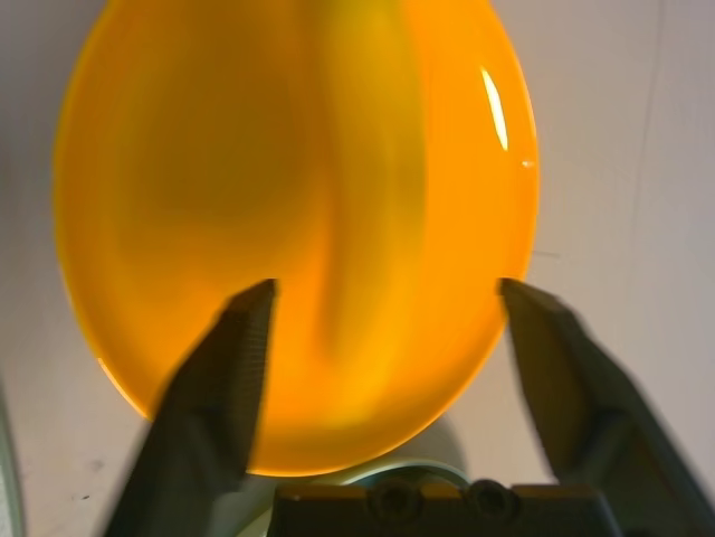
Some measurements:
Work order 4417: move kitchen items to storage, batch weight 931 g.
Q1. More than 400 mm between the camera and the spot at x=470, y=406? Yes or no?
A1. No.

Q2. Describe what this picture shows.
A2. A dark two-fingered gripper is held over a shiny orange-yellow plate with a blurry, long yellow object that looks like a banana on it, on a pale surface.

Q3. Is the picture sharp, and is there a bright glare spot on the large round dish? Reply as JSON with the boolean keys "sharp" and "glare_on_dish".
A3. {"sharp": false, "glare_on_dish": true}

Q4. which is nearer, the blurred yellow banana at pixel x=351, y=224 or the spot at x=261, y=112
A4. spot at x=261, y=112

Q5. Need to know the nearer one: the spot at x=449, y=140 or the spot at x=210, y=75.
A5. spot at x=210, y=75

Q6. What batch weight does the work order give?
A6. 931 g

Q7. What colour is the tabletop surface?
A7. Pale grey or off-white

